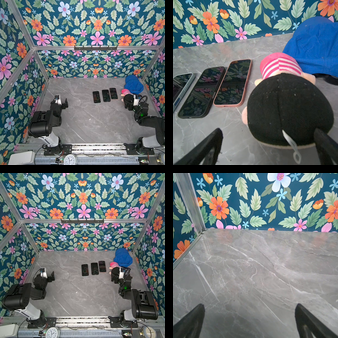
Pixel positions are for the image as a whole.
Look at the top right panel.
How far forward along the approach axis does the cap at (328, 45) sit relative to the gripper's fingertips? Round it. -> 19 centimeters.
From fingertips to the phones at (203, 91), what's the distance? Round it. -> 23 centimeters.
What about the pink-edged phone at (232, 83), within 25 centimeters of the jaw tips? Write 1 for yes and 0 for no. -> 1
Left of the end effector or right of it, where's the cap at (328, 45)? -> Right.
